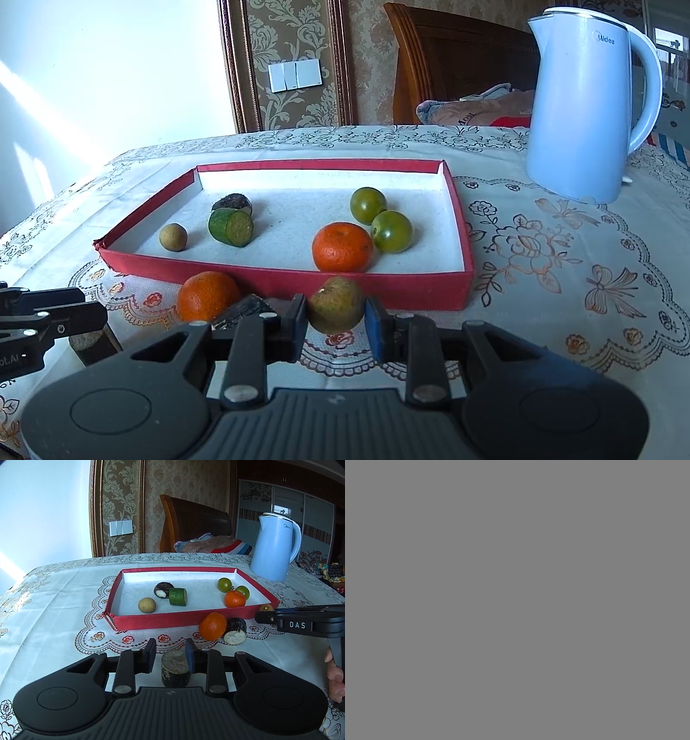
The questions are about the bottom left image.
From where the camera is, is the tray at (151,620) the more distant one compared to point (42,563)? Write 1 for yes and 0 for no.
0
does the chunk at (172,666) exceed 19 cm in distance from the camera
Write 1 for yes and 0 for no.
0
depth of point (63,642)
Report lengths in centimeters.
20.5 cm
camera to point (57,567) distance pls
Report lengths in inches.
20.2 in
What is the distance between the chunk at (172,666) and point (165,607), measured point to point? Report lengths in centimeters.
17.1 cm
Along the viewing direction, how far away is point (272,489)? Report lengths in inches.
90.9 in
